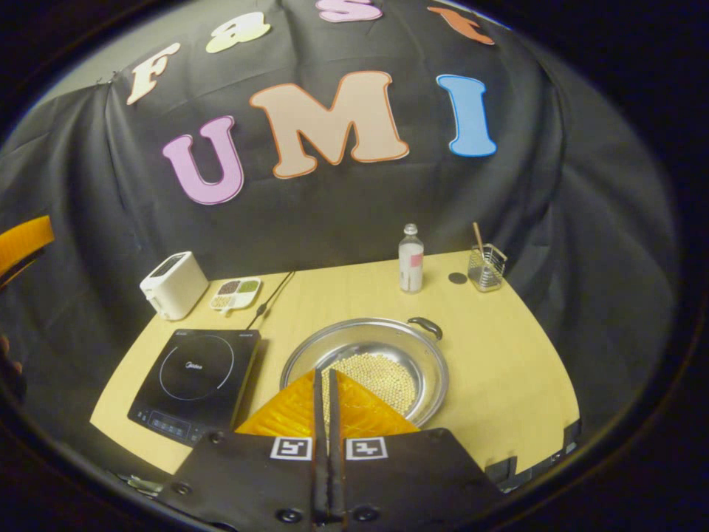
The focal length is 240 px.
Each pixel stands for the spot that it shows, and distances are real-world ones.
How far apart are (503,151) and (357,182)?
0.470 metres

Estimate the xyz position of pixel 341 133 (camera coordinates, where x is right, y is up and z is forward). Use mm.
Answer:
(-21, 379, 510)

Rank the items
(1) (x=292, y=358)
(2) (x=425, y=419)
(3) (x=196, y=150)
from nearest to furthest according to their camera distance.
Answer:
(2) (x=425, y=419) < (1) (x=292, y=358) < (3) (x=196, y=150)

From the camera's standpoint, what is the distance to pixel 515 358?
1.202ft

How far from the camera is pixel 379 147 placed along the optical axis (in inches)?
21.10

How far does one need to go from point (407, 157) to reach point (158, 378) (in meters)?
0.853

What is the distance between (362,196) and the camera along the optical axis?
62.0cm

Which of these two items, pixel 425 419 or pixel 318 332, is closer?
pixel 425 419

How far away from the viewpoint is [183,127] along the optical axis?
41.9cm

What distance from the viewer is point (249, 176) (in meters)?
0.563

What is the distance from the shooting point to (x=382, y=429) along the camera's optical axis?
0.080m

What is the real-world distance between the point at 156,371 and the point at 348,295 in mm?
543

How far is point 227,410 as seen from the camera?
0.284 meters

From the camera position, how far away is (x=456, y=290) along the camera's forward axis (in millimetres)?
582

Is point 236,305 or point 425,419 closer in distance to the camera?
point 425,419

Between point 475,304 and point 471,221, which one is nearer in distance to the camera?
point 475,304

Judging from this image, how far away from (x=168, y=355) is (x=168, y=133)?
0.689 metres

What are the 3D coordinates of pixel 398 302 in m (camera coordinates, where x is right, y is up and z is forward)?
(0.111, -0.102, 0.578)

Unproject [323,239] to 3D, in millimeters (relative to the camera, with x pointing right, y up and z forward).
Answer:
(-90, 91, 695)

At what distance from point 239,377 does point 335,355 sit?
0.195 m

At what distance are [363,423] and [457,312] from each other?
1.625 ft

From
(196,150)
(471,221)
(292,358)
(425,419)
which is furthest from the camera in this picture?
(471,221)

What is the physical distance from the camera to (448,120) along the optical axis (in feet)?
1.580
